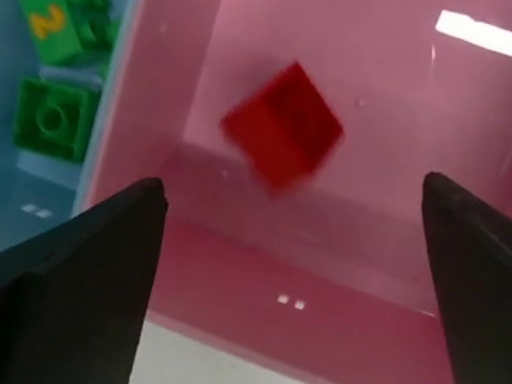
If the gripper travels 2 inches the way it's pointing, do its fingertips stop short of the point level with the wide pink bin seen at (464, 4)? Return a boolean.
True
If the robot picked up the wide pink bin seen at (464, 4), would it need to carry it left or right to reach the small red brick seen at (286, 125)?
Left
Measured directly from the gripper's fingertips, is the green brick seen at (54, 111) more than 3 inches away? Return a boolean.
True
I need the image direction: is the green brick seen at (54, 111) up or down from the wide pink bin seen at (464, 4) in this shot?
Down
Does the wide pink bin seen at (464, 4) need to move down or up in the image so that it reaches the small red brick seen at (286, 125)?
Down
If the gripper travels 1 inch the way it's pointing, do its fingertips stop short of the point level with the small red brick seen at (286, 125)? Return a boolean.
True
